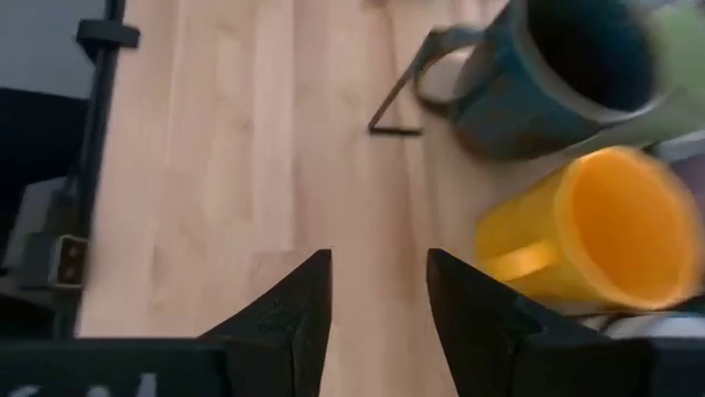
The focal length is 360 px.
Q1. If the handle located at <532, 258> were reflected across the gripper in the camera view, which side of the gripper would it end up on, right or left?
A1. left

Q2. Relative to the handle, is a rightward gripper move in the camera view a move away from or toward it?
A2. toward

Q3. In standard image coordinates, where y grows downward, which of the yellow mug located at <590, 240> or the dark mug located at <571, 71> has the smaller y value?
A3. the dark mug

